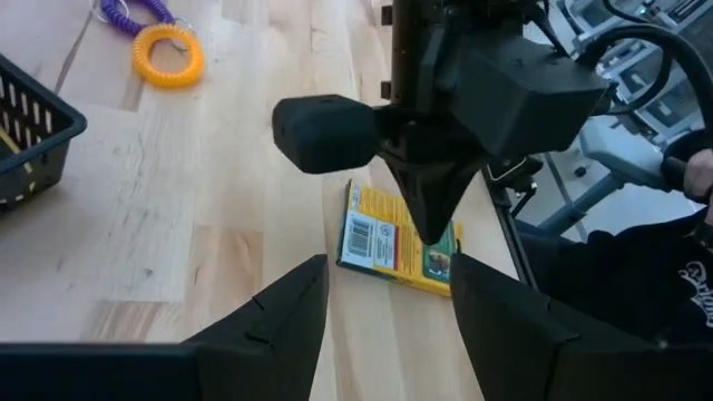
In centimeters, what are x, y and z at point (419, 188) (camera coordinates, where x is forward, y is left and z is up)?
(22.0, -3.6, 0.9)

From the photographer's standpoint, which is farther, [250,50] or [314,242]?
[250,50]

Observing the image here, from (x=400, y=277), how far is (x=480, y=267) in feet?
0.57

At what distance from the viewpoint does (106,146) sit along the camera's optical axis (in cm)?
22.4

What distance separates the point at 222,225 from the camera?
0.23m

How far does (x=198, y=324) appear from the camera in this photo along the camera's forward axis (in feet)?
0.65

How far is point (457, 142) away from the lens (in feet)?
0.66

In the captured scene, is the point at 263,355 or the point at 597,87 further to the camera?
the point at 597,87

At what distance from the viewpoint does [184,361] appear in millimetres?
34

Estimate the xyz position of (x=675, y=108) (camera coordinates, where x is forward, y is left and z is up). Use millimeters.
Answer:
(1823, -1616, 487)

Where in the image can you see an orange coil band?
(168, 56)

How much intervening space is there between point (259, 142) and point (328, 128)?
0.13 metres

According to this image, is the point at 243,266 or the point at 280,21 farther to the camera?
the point at 280,21

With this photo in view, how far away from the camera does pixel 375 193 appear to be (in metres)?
0.29

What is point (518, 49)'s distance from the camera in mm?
156

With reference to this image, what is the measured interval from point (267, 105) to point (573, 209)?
1.01 m

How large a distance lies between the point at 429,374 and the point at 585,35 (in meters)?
2.80

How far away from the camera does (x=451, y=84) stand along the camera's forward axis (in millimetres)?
167
